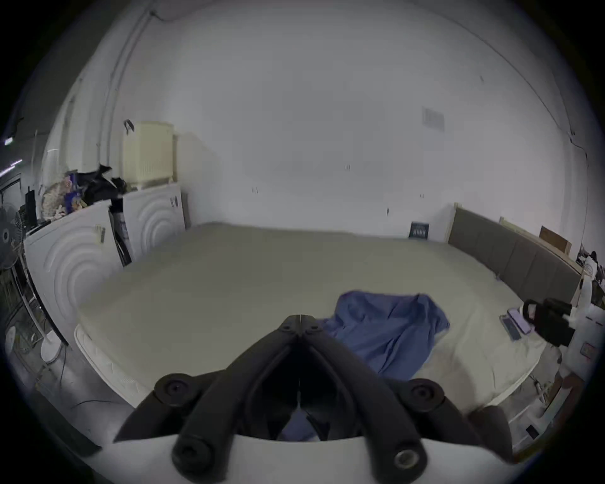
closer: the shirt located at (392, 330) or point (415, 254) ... The shirt located at (392, 330)
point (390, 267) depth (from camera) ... 77.5 centimetres
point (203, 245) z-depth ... 89.6 centimetres
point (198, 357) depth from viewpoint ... 31.6 centimetres
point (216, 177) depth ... 120.1 centimetres
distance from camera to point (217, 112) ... 101.5 centimetres
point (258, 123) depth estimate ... 104.3 centimetres
